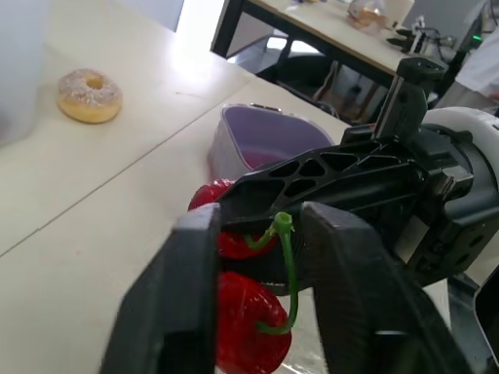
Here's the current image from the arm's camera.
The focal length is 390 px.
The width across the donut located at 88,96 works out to 0.073 m.
